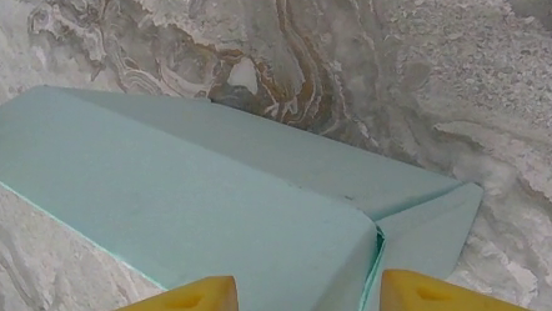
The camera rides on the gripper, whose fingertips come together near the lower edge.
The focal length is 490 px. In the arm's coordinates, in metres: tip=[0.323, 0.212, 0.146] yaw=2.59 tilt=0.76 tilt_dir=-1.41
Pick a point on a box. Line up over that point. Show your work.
Box: pixel (191, 211)
Spot straight below the gripper: (351, 277)
Error right in the picture ≈ -0.045 m
Error up in the picture ≈ 0.014 m
Picture right, in the arm's axes = (cos(yaw), sin(yaw)) = (cos(2.59), sin(2.59)) = (-0.852, 0.524)
Picture up, in the arm's axes = (-sin(yaw), cos(yaw)) = (-0.524, -0.852)
Move = error right × picture right + error up × picture up = -0.045 × (-0.852, 0.524) + 0.014 × (-0.524, -0.852) = (0.031, -0.036) m
Goal = tip + move = (0.323, 0.212) + (0.031, -0.036) = (0.354, 0.176) m
Length of the move = √(0.031² + (-0.036)²) = 0.048 m
Lined up to begin with (within 0.02 m)? 0.048 ≥ 0.02, so no
